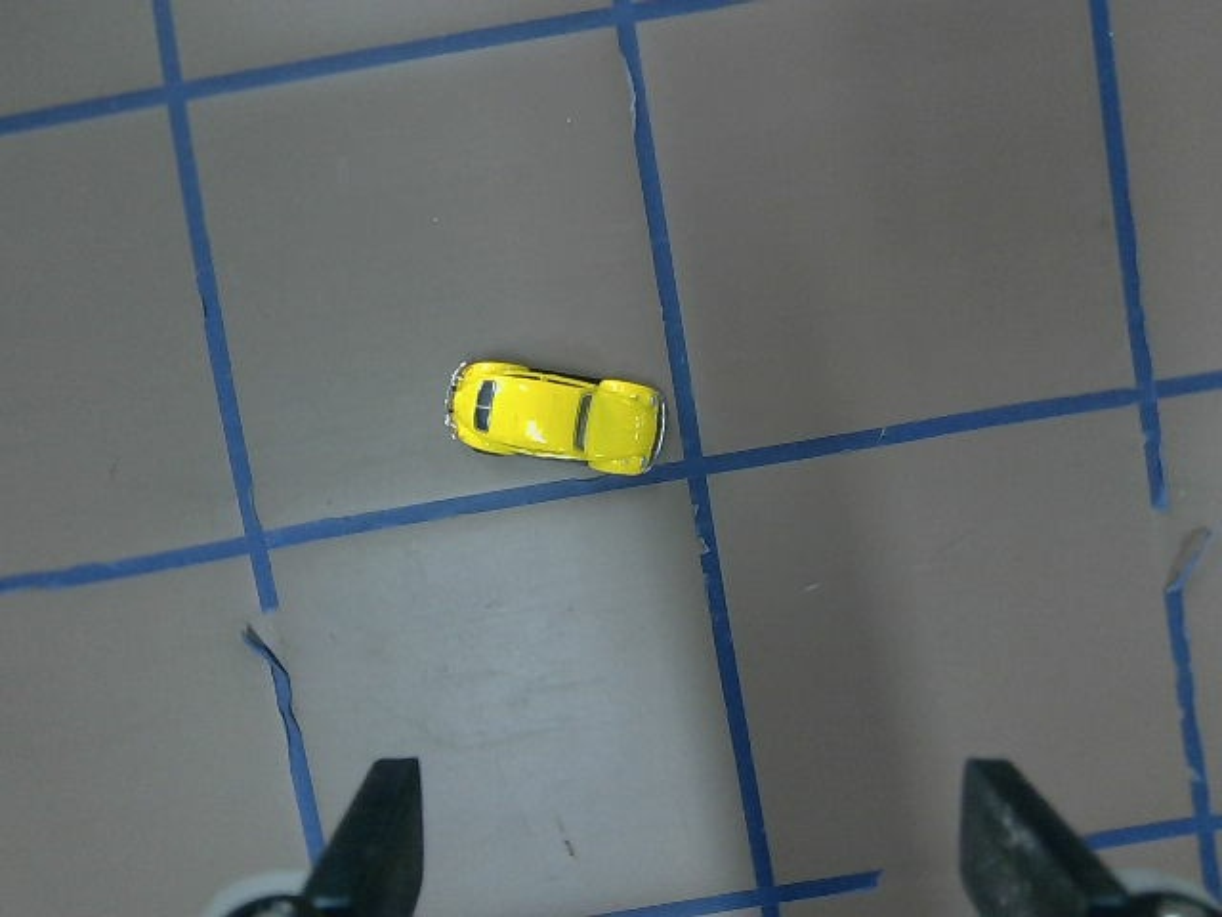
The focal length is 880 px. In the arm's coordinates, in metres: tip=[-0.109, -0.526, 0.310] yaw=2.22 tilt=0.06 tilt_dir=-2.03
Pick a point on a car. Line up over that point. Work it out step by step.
Car: at (556, 415)
Going straight down, the gripper lands at: (655, 535)
Offset right in the picture ≈ -0.049 m
Offset up in the picture ≈ 0.065 m
Picture right, in the arm's axes = (cos(yaw), sin(yaw)) = (cos(2.22), sin(2.22)) = (-0.605, 0.797)
Picture up, in the arm's axes = (-sin(yaw), cos(yaw)) = (-0.797, -0.605)
Move = offset right × picture right + offset up × picture up = -0.049 × (-0.605, 0.797) + 0.065 × (-0.797, -0.605) = (-0.022, -0.078) m
New position = tip + move = (-0.109, -0.526) + (-0.022, -0.078) = (-0.131, -0.604) m
Distance to move = √((-0.022)² + (-0.078)²) = 0.081 m
Lined up already (within 0.02 m)? 0.081 ≥ 0.02, so no
